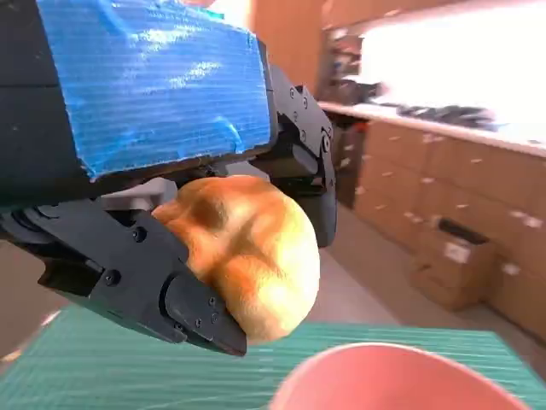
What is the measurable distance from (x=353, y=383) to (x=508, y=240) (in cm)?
163.5

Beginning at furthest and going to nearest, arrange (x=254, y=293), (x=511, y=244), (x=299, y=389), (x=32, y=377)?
(x=511, y=244), (x=32, y=377), (x=299, y=389), (x=254, y=293)

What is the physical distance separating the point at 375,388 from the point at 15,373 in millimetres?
344

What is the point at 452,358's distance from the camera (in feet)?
1.336

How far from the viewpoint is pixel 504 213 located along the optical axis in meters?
1.542

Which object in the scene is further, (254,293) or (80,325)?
(80,325)

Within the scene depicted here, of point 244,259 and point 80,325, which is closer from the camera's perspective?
point 244,259

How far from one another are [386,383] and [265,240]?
0.219 metres

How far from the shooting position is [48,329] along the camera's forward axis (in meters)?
0.390

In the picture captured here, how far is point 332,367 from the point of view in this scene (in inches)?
10.26

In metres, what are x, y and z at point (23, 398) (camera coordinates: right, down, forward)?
(-0.228, 0.176, 0.306)

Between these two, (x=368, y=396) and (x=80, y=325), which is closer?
(x=368, y=396)

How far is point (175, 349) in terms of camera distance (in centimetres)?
37.8

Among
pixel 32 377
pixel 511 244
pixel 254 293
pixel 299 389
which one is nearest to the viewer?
pixel 254 293

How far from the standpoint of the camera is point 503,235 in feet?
5.085

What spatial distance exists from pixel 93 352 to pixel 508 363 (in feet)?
1.605

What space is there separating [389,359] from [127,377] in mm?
256

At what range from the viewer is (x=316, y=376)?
0.250 metres

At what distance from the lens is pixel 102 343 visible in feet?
1.234

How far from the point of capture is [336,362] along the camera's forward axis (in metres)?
0.263

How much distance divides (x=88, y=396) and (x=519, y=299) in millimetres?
1802

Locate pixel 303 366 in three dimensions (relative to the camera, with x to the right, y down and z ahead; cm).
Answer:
(2.3, 11.7, 24.6)

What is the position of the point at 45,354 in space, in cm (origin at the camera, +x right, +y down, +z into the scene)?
(-24.2, 15.7, 35.4)
